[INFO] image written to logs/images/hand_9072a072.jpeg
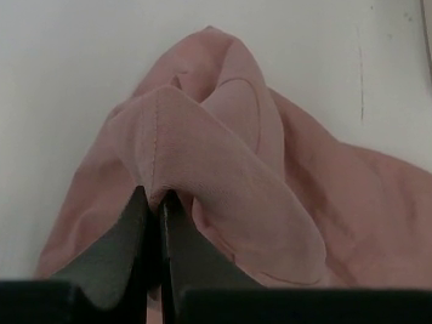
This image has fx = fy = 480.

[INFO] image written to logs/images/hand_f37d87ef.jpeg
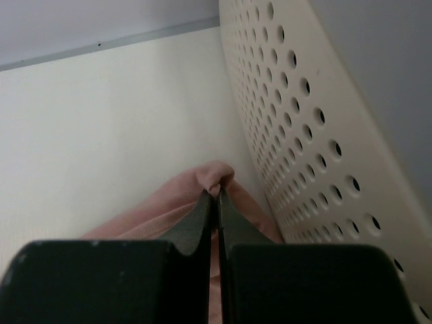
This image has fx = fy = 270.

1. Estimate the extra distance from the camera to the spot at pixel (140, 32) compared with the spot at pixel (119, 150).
51 millimetres
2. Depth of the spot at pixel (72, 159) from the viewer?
231 millimetres
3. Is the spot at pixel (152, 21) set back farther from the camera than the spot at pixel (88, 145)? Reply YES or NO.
YES
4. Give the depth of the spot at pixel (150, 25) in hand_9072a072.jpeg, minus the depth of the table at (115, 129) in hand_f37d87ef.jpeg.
194 millimetres
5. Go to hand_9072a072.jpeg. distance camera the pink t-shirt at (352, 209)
394 millimetres
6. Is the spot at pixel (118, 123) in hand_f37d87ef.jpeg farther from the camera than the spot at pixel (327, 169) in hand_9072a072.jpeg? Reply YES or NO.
NO
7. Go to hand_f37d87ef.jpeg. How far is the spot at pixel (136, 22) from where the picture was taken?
270 millimetres
